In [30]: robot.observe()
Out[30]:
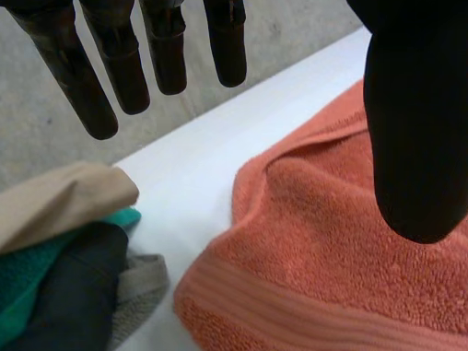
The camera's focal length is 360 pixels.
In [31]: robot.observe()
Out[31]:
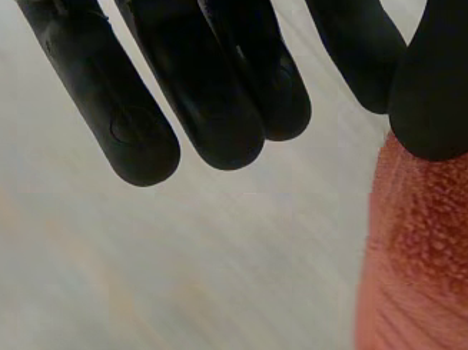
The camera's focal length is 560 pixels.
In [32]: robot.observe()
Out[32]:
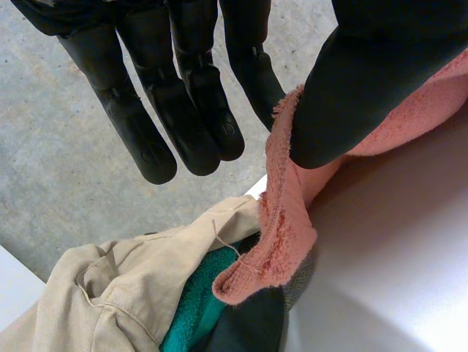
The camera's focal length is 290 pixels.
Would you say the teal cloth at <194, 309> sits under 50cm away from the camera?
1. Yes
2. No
1
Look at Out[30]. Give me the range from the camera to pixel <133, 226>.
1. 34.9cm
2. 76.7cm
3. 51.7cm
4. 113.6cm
1
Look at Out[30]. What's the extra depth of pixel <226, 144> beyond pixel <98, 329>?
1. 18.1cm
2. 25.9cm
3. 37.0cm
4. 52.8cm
2
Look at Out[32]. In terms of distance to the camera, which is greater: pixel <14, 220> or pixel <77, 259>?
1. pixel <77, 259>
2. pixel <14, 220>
2
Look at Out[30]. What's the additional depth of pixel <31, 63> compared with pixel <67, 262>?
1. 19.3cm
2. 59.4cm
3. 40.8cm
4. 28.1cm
4
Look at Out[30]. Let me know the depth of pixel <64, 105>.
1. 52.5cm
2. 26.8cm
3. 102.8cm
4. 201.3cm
1
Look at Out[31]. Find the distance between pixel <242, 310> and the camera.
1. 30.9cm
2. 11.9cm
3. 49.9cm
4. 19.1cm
3
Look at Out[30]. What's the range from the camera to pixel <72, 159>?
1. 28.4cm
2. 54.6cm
2
